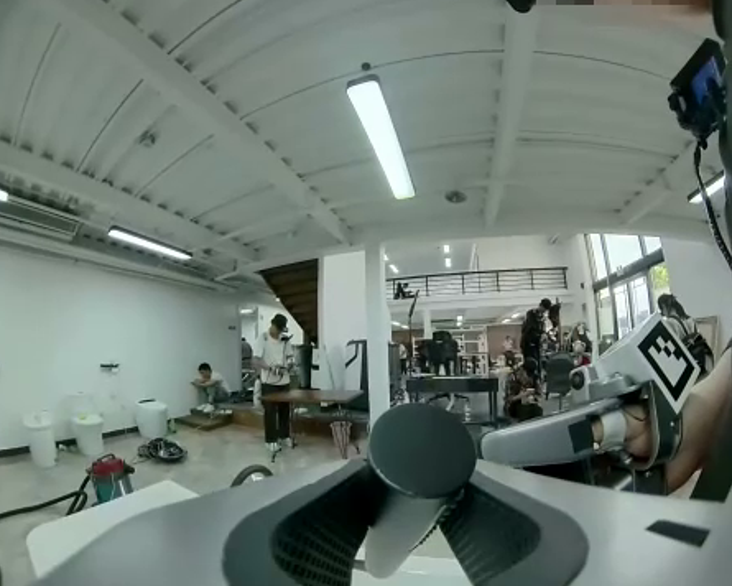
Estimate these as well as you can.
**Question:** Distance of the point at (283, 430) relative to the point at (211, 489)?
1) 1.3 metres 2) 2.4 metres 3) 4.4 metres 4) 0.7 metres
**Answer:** 1)

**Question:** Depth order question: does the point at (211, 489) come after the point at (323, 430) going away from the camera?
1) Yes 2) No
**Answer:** 2)

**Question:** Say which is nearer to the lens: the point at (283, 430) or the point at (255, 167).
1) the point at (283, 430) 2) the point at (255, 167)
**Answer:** 2)

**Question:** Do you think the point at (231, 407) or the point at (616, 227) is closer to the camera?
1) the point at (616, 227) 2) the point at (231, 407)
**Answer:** 1)

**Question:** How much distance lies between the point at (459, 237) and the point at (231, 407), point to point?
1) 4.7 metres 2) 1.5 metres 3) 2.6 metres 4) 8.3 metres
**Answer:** 1)

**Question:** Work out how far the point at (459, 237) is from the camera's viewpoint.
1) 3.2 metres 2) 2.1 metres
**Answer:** 1)

